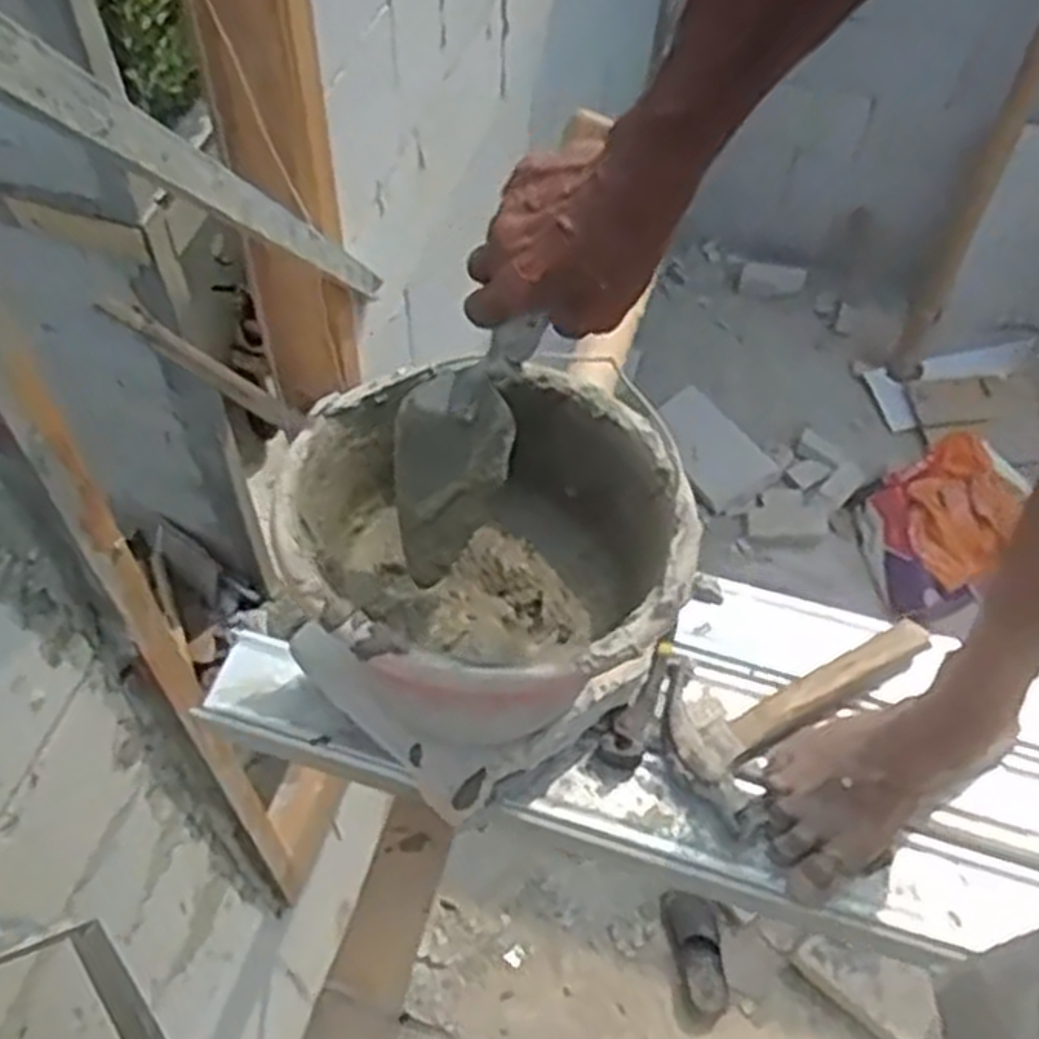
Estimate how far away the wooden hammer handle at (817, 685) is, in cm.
79.7
